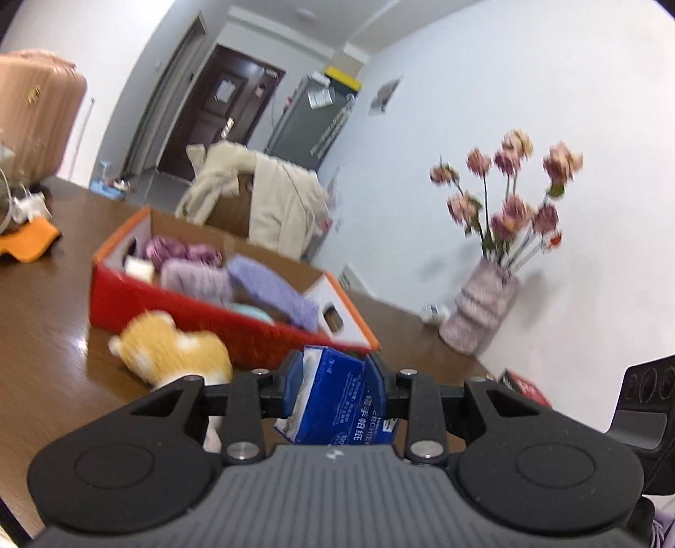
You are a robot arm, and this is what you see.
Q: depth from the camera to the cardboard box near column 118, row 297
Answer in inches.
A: The camera is 9.5 in from the cardboard box near column 118, row 297.
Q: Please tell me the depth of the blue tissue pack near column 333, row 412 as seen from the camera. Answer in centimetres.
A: Looks like 13.5 cm.
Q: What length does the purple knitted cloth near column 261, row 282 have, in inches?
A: Looks like 5.5 in.
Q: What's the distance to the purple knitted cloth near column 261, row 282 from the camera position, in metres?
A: Somewhere near 0.389 m.
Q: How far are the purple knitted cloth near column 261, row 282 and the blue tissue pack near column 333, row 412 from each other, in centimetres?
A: Roughly 27.7 cm in a straight line.
